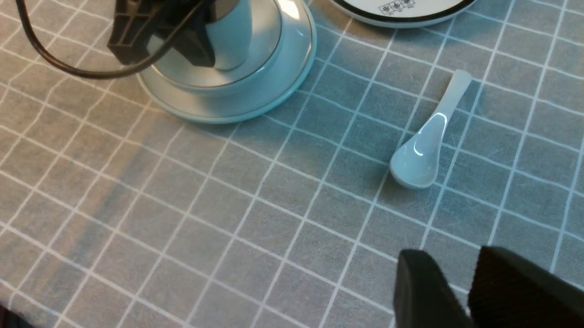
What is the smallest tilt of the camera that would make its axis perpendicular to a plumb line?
66 degrees.

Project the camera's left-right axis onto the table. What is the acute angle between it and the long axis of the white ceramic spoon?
53 degrees.

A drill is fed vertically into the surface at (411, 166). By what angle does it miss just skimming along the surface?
77 degrees.

